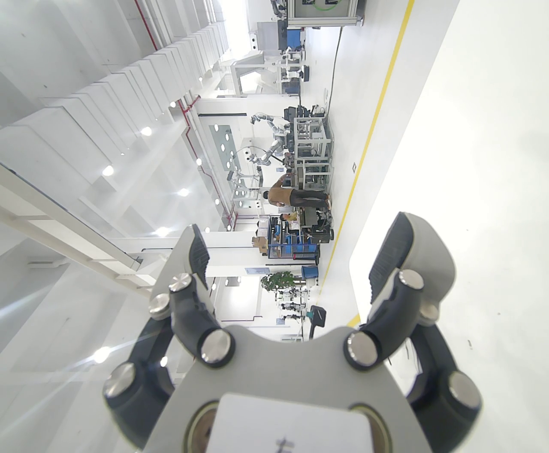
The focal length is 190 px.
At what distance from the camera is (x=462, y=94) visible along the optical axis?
0.949ft

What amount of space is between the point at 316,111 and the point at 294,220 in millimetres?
2593

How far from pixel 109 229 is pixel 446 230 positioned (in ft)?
19.438

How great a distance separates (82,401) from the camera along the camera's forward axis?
3.535 meters

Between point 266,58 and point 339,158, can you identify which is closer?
point 339,158

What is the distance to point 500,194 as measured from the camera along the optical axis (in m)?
0.237

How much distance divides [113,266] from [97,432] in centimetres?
320.5

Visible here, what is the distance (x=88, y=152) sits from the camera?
9.444ft

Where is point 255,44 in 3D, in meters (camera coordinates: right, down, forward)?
(-1.046, -4.903, 5.588)

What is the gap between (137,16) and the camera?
3883 mm

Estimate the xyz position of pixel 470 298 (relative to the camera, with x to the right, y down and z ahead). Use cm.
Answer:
(26.1, 12.6, 27.8)

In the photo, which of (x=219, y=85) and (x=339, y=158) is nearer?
(x=339, y=158)

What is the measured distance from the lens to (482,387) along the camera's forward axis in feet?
0.850

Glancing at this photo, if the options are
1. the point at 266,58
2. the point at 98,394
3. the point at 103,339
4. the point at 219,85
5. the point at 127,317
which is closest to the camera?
the point at 98,394

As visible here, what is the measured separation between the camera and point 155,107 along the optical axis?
3.926 metres

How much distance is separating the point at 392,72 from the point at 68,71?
4.689 metres

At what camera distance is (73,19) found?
2.892 meters

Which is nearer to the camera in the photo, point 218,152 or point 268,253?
point 268,253

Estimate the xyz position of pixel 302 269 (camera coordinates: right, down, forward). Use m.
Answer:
(0.346, 1.808, 5.996)

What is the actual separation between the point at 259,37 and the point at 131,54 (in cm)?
335.0

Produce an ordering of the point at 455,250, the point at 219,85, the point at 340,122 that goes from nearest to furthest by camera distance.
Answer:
the point at 455,250 < the point at 340,122 < the point at 219,85

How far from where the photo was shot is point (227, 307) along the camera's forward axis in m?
7.398

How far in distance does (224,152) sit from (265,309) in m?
6.062
